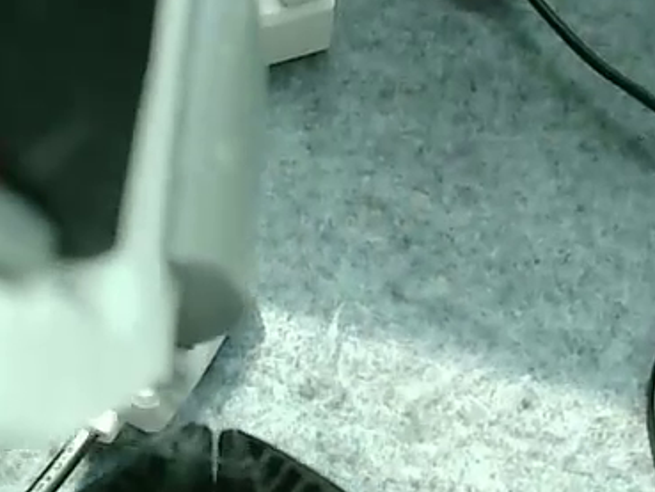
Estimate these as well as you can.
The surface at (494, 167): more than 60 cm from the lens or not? No
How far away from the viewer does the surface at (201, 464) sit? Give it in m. 0.122 m or so.
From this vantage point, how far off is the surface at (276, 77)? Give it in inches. Somewhere near 11.3 in.
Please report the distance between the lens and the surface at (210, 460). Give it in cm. Estimated at 12.5 cm.
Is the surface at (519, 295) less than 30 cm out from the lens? Yes
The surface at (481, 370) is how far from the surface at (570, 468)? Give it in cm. It comes to 3.5 cm.
